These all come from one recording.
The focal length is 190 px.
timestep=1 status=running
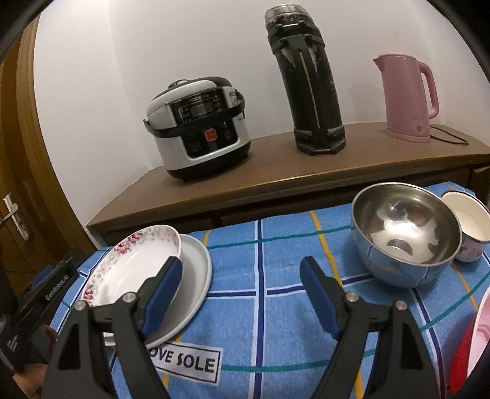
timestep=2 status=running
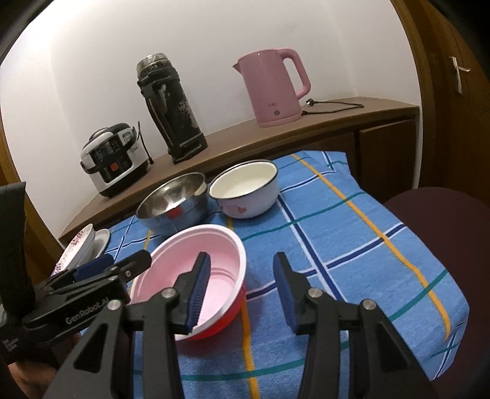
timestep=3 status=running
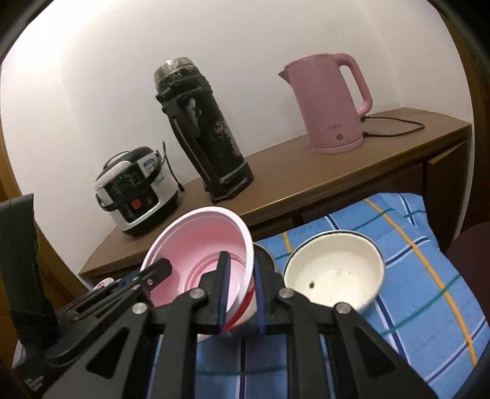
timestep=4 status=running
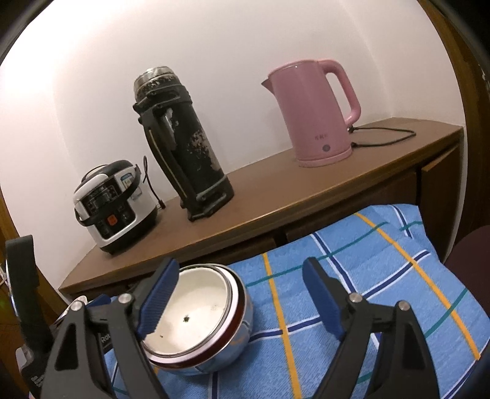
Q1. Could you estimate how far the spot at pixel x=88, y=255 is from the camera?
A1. around 53.5 cm

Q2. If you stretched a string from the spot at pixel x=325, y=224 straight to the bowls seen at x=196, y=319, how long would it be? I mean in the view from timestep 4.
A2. around 24.0 cm

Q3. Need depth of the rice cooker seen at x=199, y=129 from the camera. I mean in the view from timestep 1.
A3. around 31.6 cm

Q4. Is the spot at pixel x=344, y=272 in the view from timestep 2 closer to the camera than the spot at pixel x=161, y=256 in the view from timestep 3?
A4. yes

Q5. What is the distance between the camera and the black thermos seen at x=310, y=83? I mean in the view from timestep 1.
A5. around 24.8 cm

